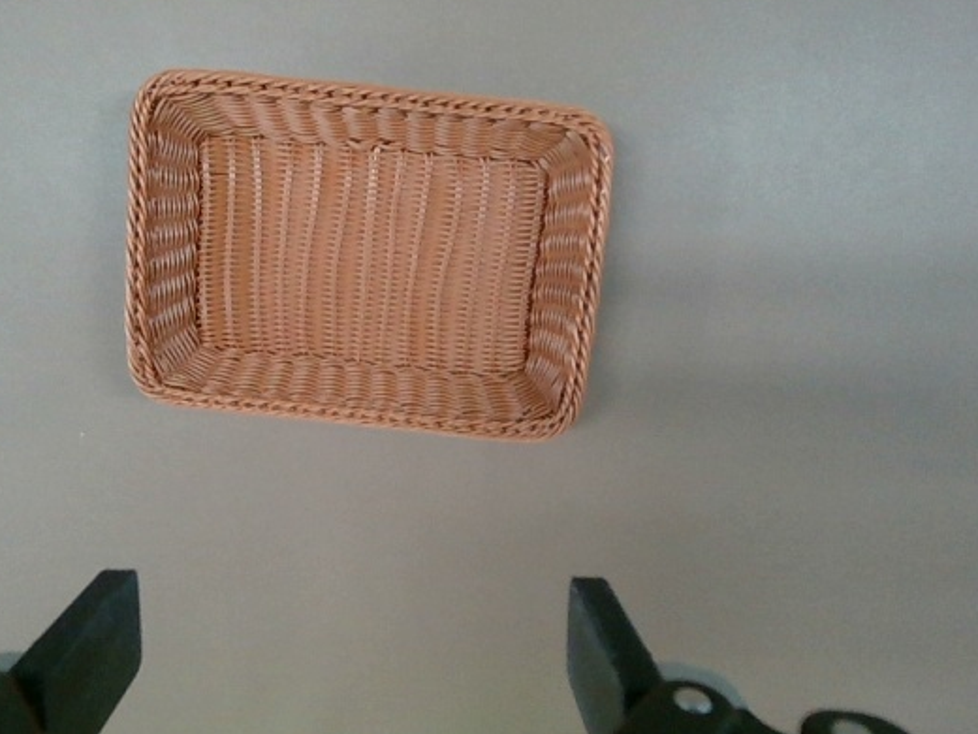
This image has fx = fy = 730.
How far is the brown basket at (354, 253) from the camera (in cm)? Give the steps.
Real span ≈ 34.7 cm
Edge pixels: (128, 231), (599, 278)
Apparent span = sqrt((599 - 128)^2 + (278 - 231)^2) = 473 px
Distance from the camera = focal length * real span / apparent span = 730 * 34.7 / 473 = 53.6 cm
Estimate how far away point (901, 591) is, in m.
0.630
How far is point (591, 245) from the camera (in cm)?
52.3
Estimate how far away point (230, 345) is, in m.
0.604
